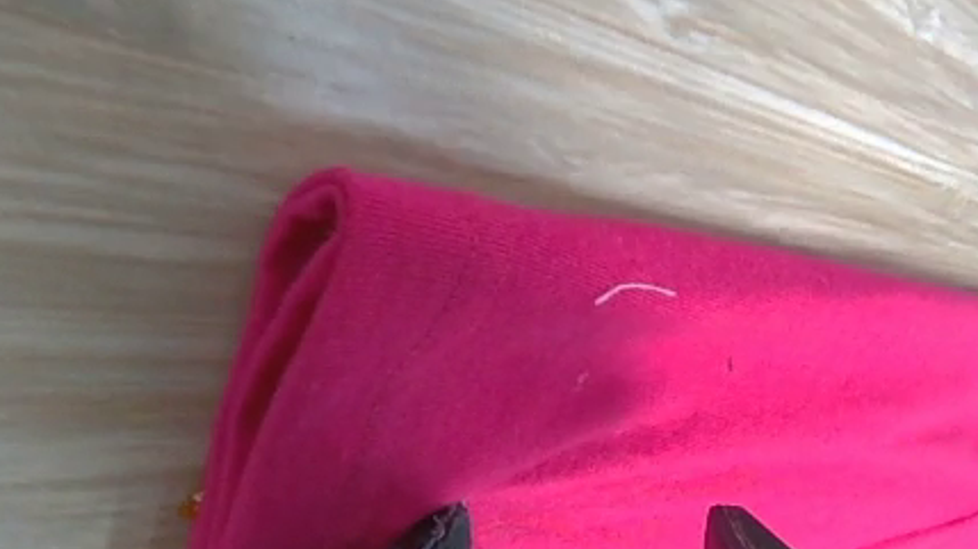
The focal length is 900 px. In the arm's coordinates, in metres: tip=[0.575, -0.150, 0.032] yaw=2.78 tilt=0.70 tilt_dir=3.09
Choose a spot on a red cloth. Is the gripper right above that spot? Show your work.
Red cloth: at (577, 379)
Spot straight below the gripper: (553, 474)
Offset right in the picture ≈ 0.006 m
Offset up in the picture ≈ 0.019 m
Picture right, in the arm's axes = (cos(yaw), sin(yaw)) = (cos(2.78), sin(2.78)) = (-0.935, 0.354)
Picture up, in the arm's axes = (-sin(yaw), cos(yaw)) = (-0.354, -0.935)
Move = offset right × picture right + offset up × picture up = 0.006 × (-0.935, 0.354) + 0.019 × (-0.354, -0.935) = (-0.012, -0.016) m
Goal = tip + move = (0.575, -0.150) + (-0.012, -0.016) = (0.563, -0.166) m
Distance to move = √((-0.012)² + (-0.016)²) = 0.02000 m
Lined up (within 0.02 m)? 0.02000 ≥ 0.02, so no
